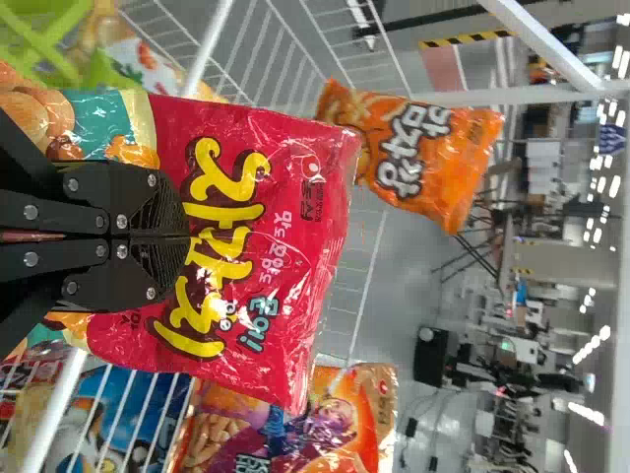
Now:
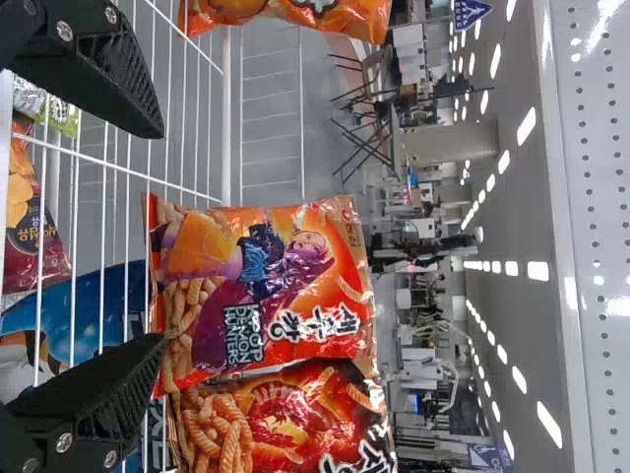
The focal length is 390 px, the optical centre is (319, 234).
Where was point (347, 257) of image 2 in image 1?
[371, 435]
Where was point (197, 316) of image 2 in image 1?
[214, 454]
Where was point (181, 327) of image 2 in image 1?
[197, 459]
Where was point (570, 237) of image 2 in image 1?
out of view
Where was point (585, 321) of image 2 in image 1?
out of view
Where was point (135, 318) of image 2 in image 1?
[170, 422]
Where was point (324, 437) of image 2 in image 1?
out of view
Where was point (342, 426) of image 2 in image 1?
out of view
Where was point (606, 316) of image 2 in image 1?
out of view
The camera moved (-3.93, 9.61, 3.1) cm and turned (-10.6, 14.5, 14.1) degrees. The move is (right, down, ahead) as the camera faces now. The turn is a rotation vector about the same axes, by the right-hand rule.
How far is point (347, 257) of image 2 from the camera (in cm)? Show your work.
In image 1: (371, 435)
Lens distortion: small
Without the rotation = (371, 435) rotated by (10.6, -14.5, -14.1) degrees = (307, 344)
Parallax in y = 344 - 257 = 87 px
Pixels from centre = 344 - 234 = 110 px
Depth = (focal length · move down - pixels from centre · move ahead) / parallax = (390 · 9.61 - 110 · 3.1) / 87 = (3747.9 - 341) / 87 = 3406.9 / 87 = 39.2 cm
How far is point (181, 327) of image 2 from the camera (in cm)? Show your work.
In image 1: (197, 459)
Lens distortion: small
Without the rotation = (197, 459) rotated by (10.6, -14.5, -14.1) degrees = (149, 422)
Parallax in y = 422 - 327 = 95 px
Pixels from centre = 422 - 234 = 188 px
Depth = (focal length · move down - pixels from centre · move ahead) / parallax = (390 · 9.61 - 188 · 3.1) / 95 = (3747.9 - 582.8) / 95 = 3165.1 / 95 = 33.3 cm
